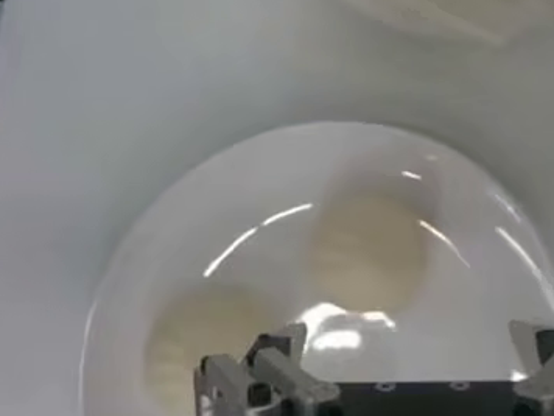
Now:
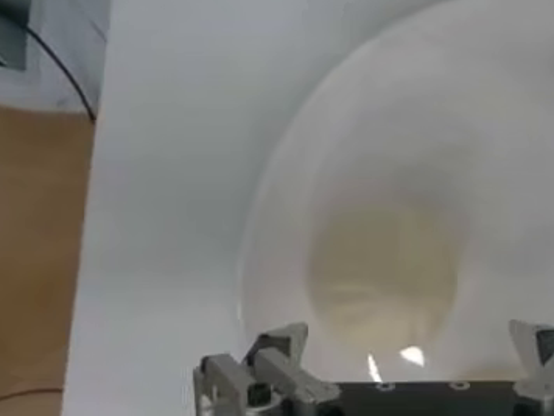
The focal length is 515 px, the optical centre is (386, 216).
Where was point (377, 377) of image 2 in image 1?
out of view
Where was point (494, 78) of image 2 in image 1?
[316, 189]
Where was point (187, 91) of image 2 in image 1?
[47, 188]
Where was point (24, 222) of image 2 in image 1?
out of view
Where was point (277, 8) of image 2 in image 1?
[133, 121]
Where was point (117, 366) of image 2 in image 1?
out of view
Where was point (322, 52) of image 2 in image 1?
[172, 159]
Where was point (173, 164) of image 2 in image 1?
[31, 251]
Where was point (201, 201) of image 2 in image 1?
[55, 284]
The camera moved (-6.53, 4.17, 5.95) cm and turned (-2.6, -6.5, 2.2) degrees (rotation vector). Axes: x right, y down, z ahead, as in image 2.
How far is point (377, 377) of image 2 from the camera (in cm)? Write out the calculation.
Same point in image 1: out of view, so can't triangulate
Depth by eye ≈ 28.3 cm
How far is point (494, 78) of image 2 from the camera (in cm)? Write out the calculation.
Same point in image 1: (316, 189)
Lens distortion: small
Corrected for the turn = (316, 189) rotated by (2.6, 6.5, -2.2) degrees = (373, 167)
Parallax in x = 373 − 494 = -121 px
Pixels from centre = 373 − 386 = -13 px
Depth = (focal length × move right − pixels from centre × move ahead) ÷ parallax = (515 × (-6.53) − (-13) × 5.95) ÷ (-121) = (-3362.95 − (-77.35)) ÷ (-121) = -3285.6 ÷ (-121) = 27.2 cm
